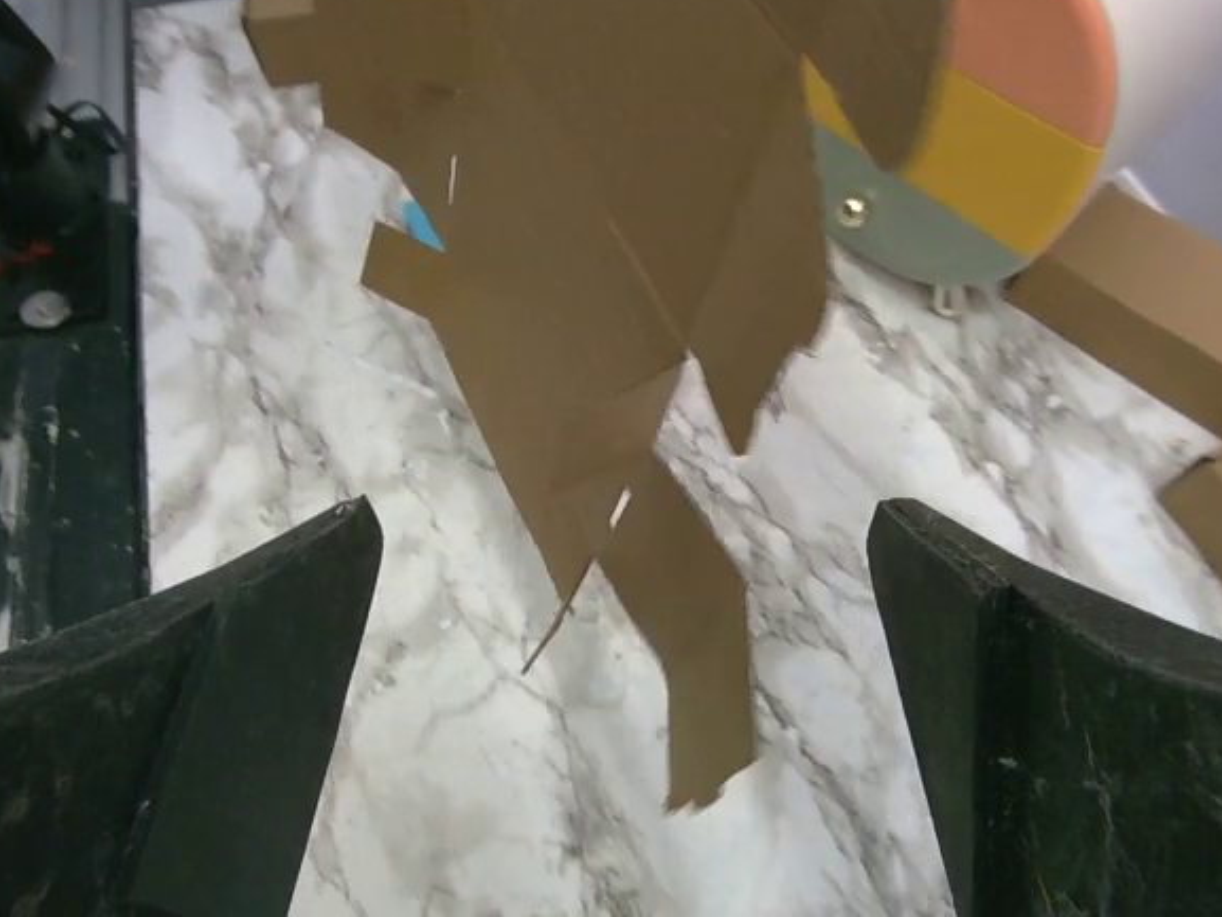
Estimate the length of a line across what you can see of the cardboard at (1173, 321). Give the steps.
Physical size ~ 10.8 cm
Opposite edges: (1136, 382), (1221, 245)
Apparent size = sqrt((1221 - 1136)**2 + (382 - 245)**2) = 161 px
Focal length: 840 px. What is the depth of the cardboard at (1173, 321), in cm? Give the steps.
Depth = focal length * physical size / apparent size = 840 * 10.8 / 161 = 56.3 cm
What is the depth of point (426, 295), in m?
0.427
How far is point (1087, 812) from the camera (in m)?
0.077
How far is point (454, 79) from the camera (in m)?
0.321
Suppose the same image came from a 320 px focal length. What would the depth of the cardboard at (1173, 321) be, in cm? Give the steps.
Depth = focal length * physical size / apparent size = 320 * 10.8 / 161 = 21.5 cm
